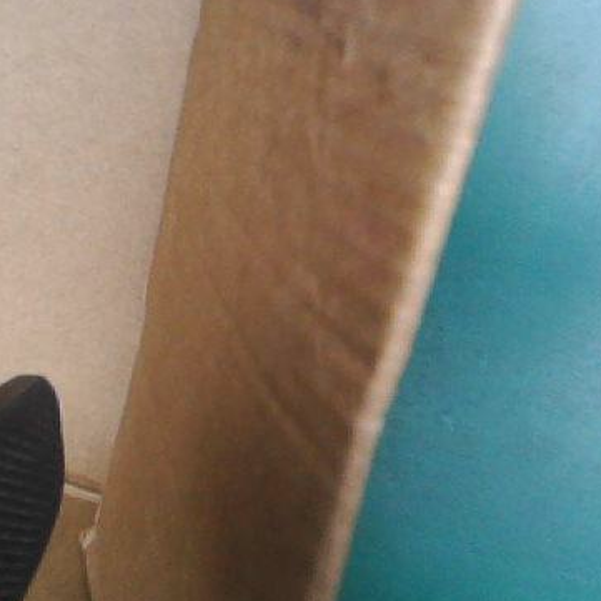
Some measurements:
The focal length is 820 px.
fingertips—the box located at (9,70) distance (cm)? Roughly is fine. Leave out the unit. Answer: 12
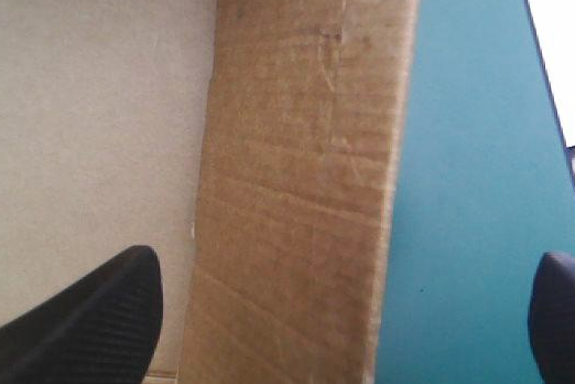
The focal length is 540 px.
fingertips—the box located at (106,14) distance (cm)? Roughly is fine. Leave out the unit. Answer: 16
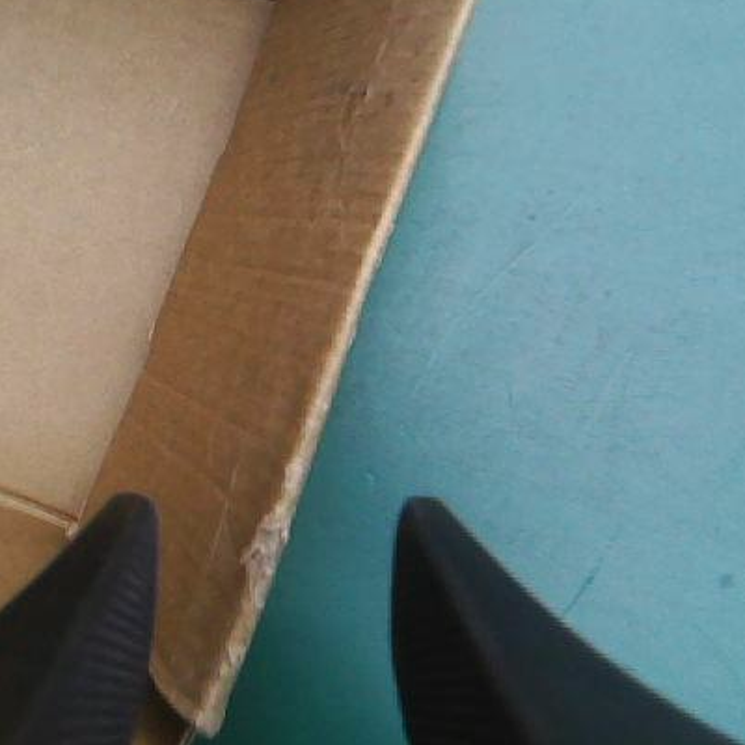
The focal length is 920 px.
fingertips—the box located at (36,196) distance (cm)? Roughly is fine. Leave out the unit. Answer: 20
